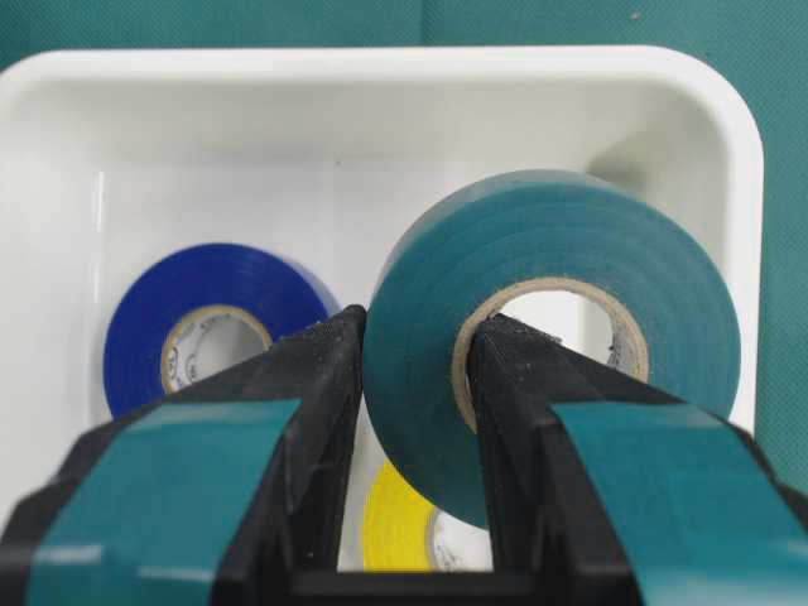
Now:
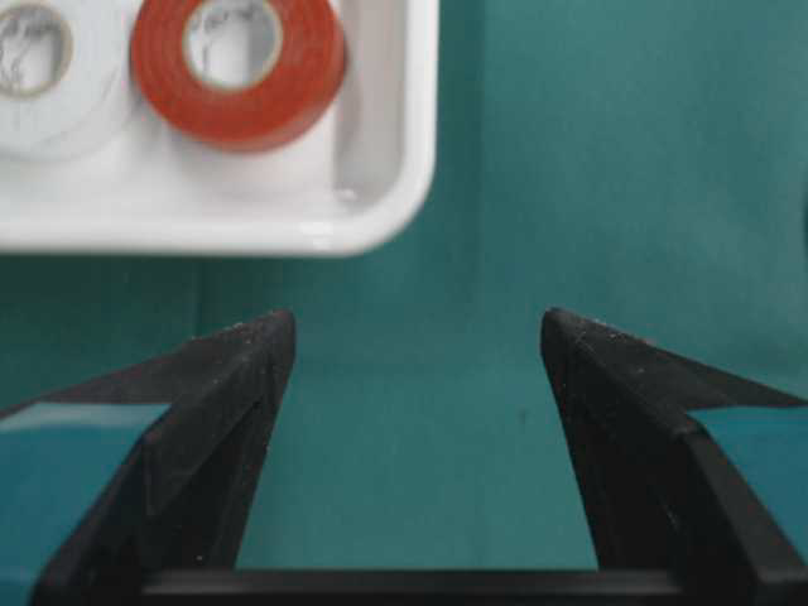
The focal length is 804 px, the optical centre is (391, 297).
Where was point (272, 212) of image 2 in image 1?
out of view
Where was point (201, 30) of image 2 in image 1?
out of view
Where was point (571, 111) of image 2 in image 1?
out of view
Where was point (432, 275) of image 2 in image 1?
out of view
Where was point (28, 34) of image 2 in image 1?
out of view
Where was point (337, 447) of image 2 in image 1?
out of view
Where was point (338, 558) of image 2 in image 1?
out of view
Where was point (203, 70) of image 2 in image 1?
out of view
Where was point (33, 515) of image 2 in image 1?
on the gripper
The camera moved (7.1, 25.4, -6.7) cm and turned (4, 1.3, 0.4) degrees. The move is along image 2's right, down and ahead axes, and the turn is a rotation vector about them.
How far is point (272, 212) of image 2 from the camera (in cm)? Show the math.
Match in image 1: out of view, so can't triangulate
Depth ≈ 29.4 cm
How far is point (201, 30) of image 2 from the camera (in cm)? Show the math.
Match in image 1: out of view, so can't triangulate
Depth ≈ 29.4 cm
